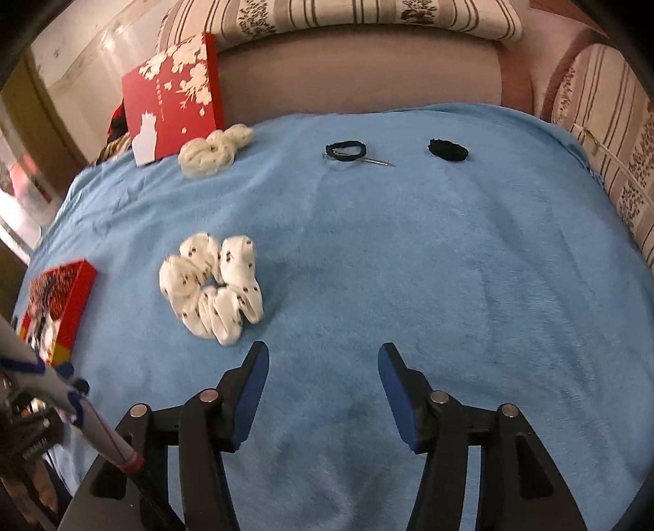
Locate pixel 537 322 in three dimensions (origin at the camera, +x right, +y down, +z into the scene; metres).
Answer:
(0.162, 0.031, 0.137)

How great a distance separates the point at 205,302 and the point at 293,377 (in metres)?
0.082

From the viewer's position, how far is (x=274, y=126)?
1.200 feet

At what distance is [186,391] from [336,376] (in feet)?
0.384

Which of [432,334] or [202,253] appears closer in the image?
[432,334]

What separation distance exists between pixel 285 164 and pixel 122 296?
249 mm

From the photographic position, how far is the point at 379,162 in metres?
0.256

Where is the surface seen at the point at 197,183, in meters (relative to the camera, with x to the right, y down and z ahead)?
(-0.172, -0.134, 0.295)

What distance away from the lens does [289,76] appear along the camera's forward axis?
34.7 cm

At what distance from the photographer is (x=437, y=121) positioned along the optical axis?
30.4 cm

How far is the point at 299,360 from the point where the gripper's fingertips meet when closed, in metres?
0.042

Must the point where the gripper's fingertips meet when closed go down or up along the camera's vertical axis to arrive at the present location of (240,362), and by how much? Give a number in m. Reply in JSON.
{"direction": "down", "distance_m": 0.023}

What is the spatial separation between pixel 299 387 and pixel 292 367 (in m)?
0.015

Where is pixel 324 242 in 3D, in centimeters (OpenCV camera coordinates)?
(0.1, -3.3, 21.1)

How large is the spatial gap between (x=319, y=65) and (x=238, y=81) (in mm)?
162

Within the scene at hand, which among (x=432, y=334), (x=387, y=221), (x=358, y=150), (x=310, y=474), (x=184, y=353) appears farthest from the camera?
(x=358, y=150)

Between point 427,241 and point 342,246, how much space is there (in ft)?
0.235

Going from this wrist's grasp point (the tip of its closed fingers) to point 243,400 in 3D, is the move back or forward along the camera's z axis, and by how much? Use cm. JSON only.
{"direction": "back", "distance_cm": 5.1}

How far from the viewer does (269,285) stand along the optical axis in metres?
0.198

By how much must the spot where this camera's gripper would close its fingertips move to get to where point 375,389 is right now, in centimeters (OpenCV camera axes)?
(3.2, 3.1, 1.6)

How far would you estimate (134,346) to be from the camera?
0.185 metres

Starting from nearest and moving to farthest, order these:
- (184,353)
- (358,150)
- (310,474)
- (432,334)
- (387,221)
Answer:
(310,474)
(432,334)
(184,353)
(387,221)
(358,150)

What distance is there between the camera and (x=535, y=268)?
0.515ft

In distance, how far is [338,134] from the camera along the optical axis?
0.310m

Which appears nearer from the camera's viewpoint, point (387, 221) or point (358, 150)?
point (387, 221)

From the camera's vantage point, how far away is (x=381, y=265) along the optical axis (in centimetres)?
19.1
